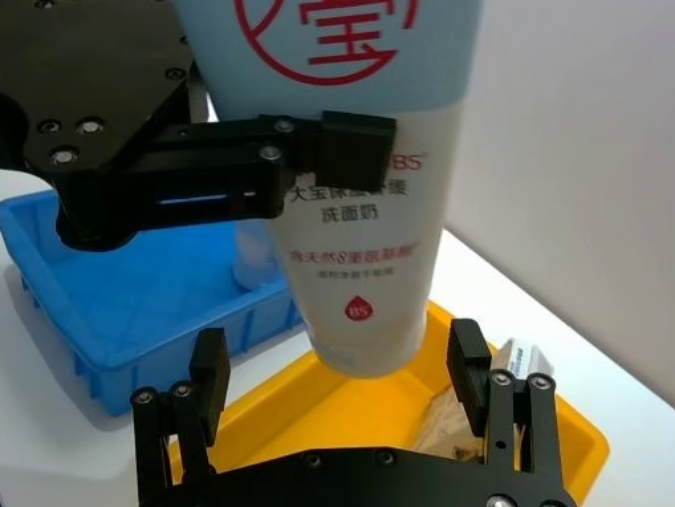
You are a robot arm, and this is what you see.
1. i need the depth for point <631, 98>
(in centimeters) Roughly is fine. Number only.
43
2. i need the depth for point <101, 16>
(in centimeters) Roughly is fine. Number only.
14
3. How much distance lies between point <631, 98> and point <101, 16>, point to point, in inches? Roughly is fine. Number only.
17
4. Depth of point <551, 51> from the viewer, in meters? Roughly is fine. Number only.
0.46
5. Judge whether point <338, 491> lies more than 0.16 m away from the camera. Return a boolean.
False
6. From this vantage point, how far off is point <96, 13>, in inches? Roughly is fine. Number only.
6
